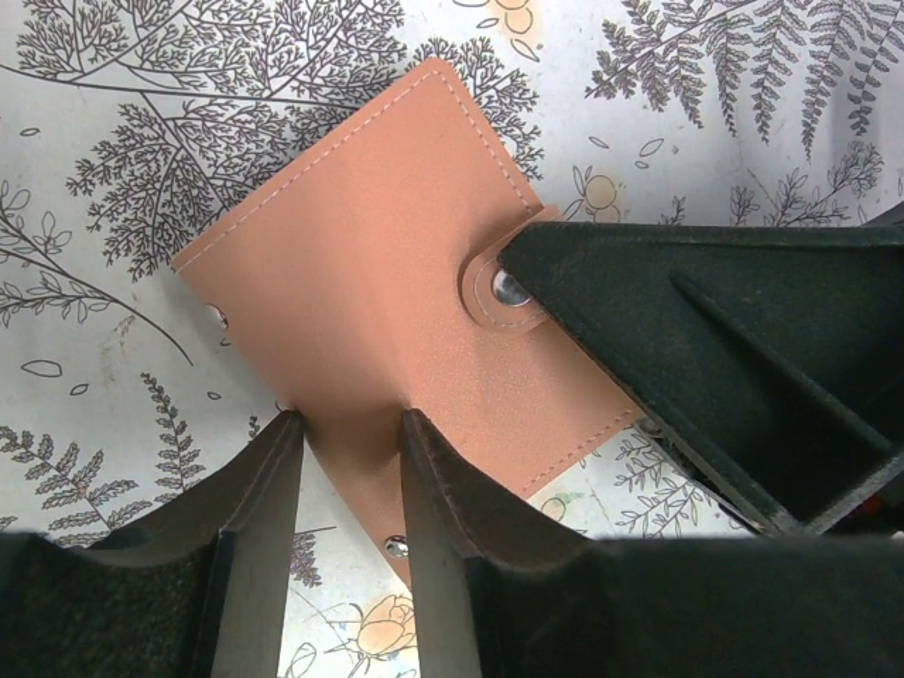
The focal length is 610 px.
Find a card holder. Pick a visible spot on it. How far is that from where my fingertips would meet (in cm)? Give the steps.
Where the fingertips would meet: at (353, 422), depth ≈ 14.9 cm
Card holder: at (343, 267), depth ≈ 14.1 cm
Ahead = object depth - fingertip depth = 14.1 - 14.9 = -0.8 cm
Right of the fingertips ≈ -0.2 cm
Down from the fingertips ≈ -3.7 cm
Straight-line distance = √(ahead² + right² + down²) = √((-0.8)² + (-0.2)² + (-3.7)²) = 3.8 cm
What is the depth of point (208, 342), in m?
0.150
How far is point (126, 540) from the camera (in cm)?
7.1
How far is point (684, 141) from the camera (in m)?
0.180
